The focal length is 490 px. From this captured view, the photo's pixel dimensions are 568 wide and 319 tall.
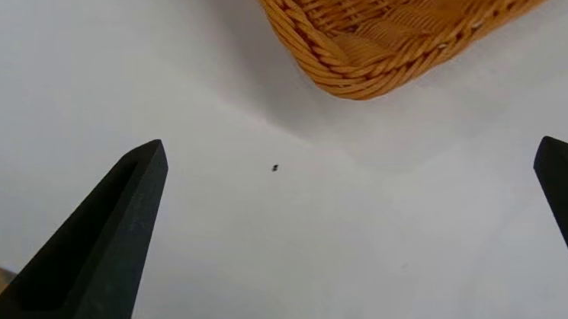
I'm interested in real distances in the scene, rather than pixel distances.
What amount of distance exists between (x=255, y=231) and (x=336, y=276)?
63 mm

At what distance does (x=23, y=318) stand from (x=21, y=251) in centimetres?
26.0

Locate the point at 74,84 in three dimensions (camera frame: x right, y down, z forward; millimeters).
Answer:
(-126, -45, 309)

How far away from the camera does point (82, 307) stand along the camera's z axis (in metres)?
0.077

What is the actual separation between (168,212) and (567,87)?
0.301 m

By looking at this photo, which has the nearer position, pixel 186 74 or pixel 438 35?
pixel 438 35

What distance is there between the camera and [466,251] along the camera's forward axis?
13.45 inches

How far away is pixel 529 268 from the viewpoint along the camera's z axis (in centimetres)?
34.8

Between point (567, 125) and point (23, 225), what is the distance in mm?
378

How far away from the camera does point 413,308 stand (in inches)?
13.21

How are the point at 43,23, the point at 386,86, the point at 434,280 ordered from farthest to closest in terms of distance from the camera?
the point at 434,280
the point at 43,23
the point at 386,86

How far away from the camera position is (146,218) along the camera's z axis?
0.107 meters

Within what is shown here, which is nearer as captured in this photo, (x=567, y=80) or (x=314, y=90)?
(x=314, y=90)

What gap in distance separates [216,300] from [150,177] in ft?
0.734

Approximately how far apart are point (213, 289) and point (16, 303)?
24.8 cm

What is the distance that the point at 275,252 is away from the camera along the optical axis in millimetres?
323

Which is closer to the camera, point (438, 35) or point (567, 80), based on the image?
point (438, 35)

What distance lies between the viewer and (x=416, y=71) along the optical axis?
245 mm

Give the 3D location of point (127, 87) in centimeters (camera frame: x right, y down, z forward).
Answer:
(-9.5, -4.4, 31.3)

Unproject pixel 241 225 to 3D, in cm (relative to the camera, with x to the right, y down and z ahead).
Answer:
(-2.7, 4.3, 32.1)

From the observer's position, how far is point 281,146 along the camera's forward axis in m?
0.325

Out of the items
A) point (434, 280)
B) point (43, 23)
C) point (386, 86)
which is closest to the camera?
point (386, 86)

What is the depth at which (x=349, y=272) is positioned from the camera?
33.0cm
